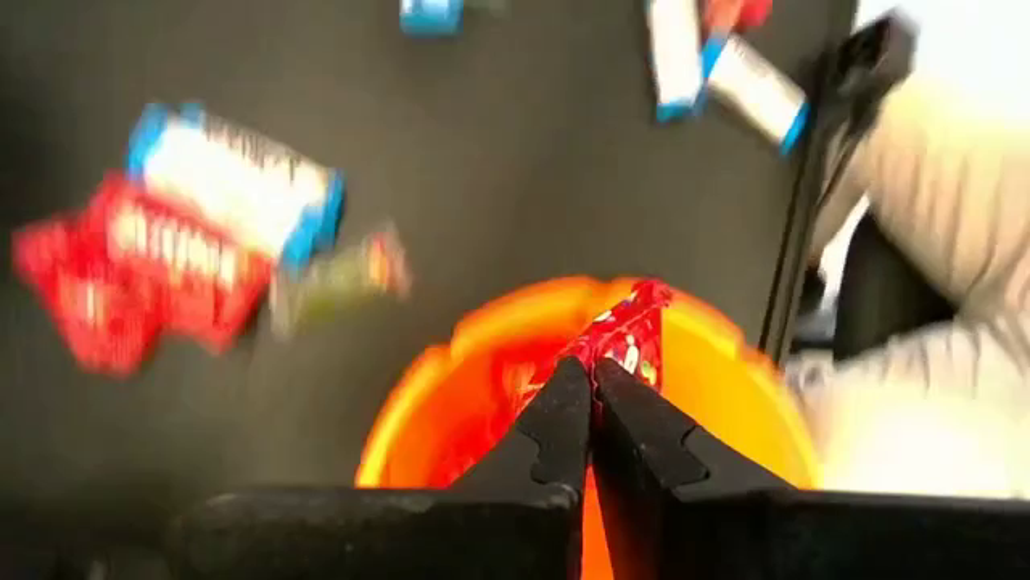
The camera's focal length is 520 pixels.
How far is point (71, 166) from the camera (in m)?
0.256
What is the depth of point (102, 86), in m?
0.262
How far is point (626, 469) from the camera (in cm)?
7.2
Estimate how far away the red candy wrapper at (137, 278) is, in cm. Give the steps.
True span ≈ 8.5 cm
Opposite edges: (62, 329), (213, 228)
Span in the image = √((213 − 62)² + (329 − 228)²) = 182 px
Depth = focal length × true span ÷ span in the image = 520 × 8.5 ÷ 182 = 24.3 cm
